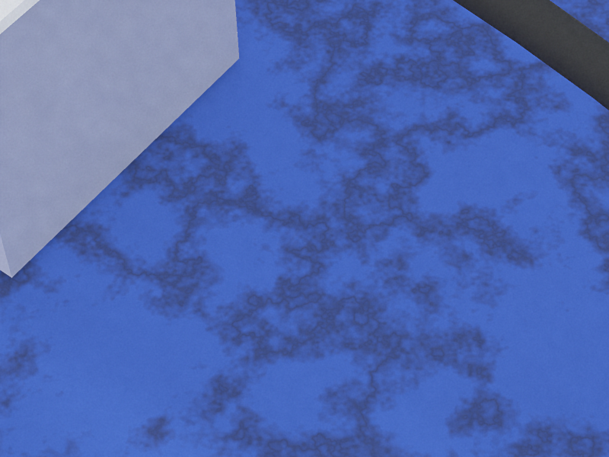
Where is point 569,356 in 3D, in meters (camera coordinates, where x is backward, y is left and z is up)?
(-0.552, -0.085, -0.041)

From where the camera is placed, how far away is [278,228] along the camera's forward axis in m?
0.585

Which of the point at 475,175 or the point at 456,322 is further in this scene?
the point at 475,175

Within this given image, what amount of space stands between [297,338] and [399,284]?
0.040 metres

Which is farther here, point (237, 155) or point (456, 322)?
point (237, 155)

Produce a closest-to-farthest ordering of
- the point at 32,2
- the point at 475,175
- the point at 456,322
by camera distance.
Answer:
the point at 32,2, the point at 456,322, the point at 475,175

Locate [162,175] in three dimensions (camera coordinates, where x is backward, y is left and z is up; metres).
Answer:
(-0.600, 0.049, 0.018)

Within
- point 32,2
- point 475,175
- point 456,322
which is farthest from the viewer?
point 475,175

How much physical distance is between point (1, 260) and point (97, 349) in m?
0.045

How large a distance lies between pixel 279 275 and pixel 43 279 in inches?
3.10

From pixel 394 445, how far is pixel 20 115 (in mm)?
154

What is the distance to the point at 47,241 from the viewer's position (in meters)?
0.580

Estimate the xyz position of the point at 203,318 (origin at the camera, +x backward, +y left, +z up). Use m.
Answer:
(-0.563, 0.033, -0.029)

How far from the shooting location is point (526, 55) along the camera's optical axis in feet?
2.069

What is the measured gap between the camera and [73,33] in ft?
1.745

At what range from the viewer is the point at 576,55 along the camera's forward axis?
1.327ft

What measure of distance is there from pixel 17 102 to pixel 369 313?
0.436ft

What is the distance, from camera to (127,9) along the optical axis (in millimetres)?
551

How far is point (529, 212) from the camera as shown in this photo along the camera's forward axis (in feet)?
1.926

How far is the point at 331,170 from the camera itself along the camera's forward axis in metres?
0.600

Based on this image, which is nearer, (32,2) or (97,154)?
(32,2)

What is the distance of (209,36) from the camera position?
604 millimetres

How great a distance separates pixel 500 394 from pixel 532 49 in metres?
0.164
